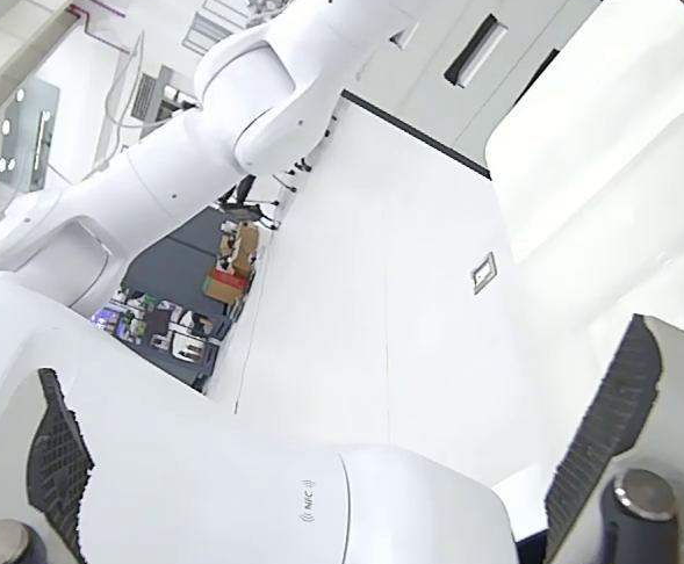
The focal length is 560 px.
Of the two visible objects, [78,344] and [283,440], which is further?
[283,440]

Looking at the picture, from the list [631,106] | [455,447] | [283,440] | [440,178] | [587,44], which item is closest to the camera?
[283,440]

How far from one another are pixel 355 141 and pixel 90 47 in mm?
3359

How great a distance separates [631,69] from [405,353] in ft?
6.544

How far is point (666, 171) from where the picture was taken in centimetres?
49.1

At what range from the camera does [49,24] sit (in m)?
5.723

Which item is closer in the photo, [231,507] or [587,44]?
[231,507]

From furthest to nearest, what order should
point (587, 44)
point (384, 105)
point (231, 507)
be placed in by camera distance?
point (384, 105), point (587, 44), point (231, 507)

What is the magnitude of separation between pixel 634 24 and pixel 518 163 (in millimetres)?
207

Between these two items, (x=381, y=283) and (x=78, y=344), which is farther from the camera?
(x=381, y=283)

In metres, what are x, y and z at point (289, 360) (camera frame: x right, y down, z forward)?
(-0.381, 0.521, 3.678)

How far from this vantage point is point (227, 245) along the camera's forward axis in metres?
4.876

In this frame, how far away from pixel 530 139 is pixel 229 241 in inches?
169.79

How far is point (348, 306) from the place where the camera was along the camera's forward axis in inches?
131.32

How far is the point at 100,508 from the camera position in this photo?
37.7cm

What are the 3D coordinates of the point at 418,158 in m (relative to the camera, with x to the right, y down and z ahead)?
(0.414, -0.709, 3.296)

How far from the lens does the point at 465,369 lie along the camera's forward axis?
6.584 feet

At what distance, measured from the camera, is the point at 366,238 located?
3.556 metres

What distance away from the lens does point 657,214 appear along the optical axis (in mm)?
485

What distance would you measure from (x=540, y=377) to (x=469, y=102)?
2.076 feet

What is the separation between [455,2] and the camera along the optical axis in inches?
35.39

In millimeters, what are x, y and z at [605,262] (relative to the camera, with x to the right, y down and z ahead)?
(245, -18, 523)

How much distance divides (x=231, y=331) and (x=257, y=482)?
4690 millimetres
